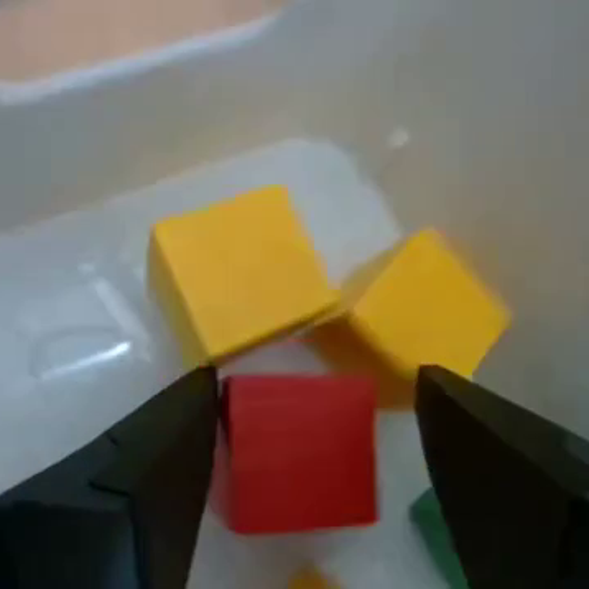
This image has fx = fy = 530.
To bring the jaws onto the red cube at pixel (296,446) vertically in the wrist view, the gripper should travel 0.5 cm down.
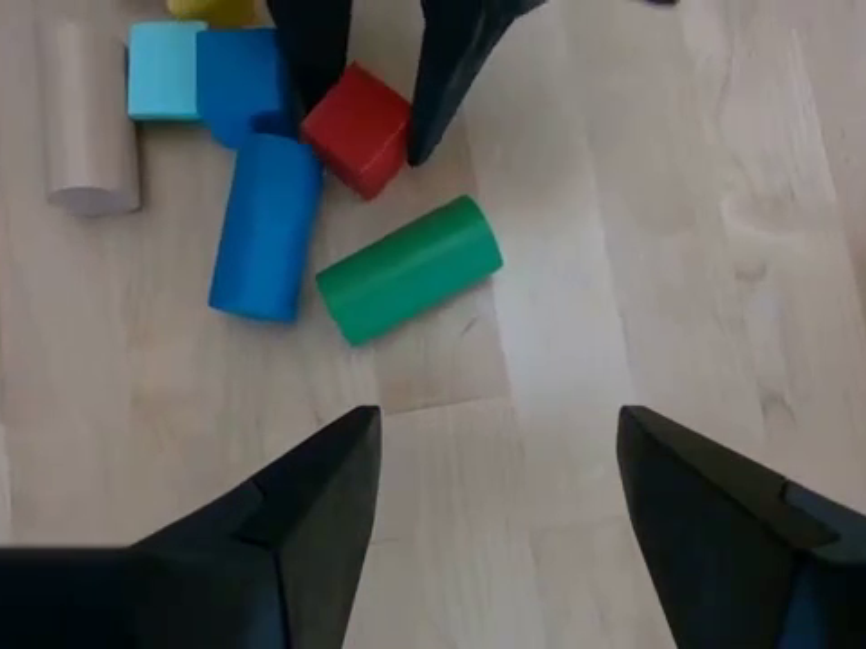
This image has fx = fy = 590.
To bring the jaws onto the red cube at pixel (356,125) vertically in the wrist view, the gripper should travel 5.0 cm up.
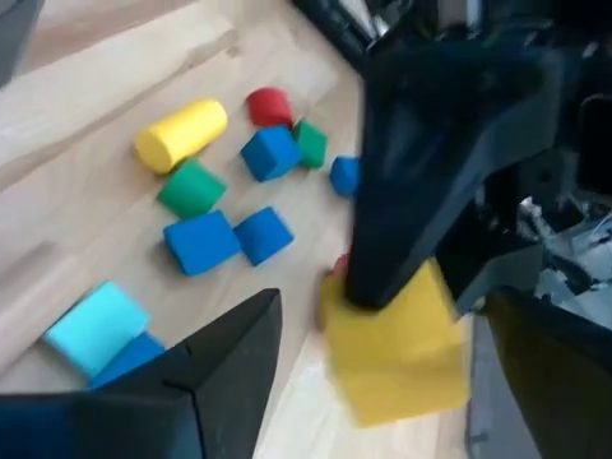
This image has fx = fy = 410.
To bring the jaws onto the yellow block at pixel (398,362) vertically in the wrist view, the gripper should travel 0.5 cm down.
